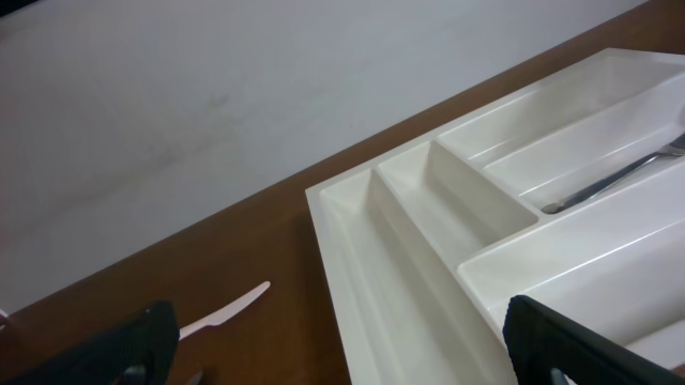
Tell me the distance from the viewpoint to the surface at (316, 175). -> 0.594m
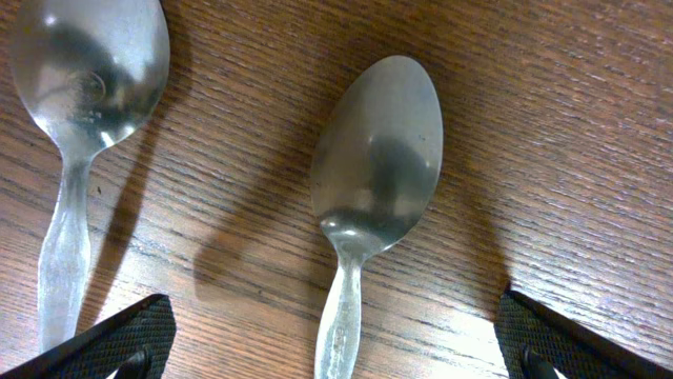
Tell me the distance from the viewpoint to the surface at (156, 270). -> 0.103m
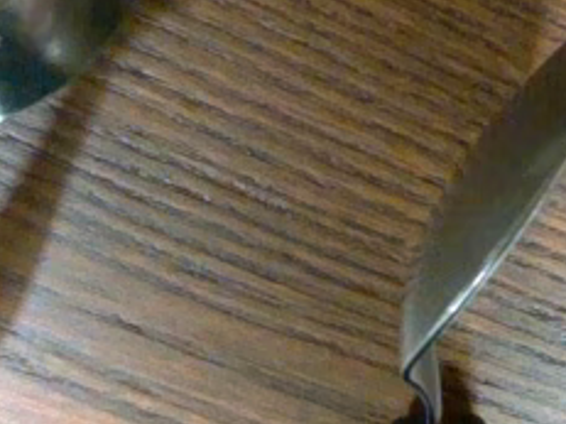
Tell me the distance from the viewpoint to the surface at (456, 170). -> 0.084m
